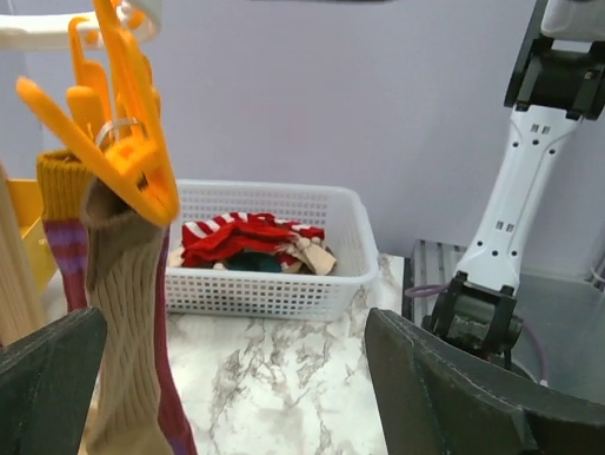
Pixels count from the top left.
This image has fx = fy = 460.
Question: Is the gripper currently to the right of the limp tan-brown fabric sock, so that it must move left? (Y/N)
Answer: Y

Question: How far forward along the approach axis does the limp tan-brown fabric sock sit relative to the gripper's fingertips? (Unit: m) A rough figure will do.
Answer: Around 0.01 metres

